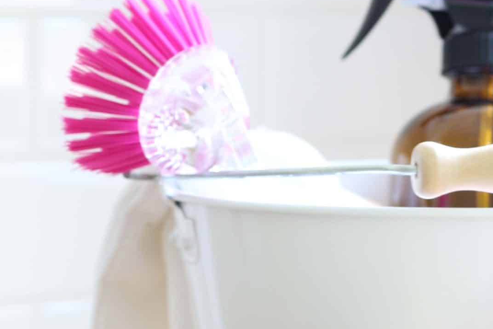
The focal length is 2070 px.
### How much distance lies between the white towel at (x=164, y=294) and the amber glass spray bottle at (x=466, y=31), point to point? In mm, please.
216 millimetres

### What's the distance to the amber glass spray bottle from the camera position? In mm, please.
1108 millimetres

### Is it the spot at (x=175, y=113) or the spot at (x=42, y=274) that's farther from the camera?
the spot at (x=42, y=274)

